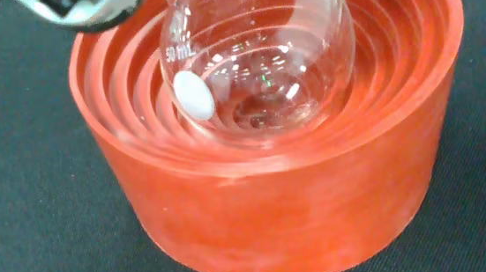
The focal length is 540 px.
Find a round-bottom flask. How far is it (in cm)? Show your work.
Position in the image: (260, 55)
Endpoints: (162, 67), (352, 67)
Span in the image = 352 − 162 = 190 px
True span ≈ 4.7 cm
Depth = focal length × true span / span in the image = 540 × 4.7 / 190 = 13.4 cm
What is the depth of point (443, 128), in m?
0.166
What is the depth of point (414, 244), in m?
0.145
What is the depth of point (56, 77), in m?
0.218
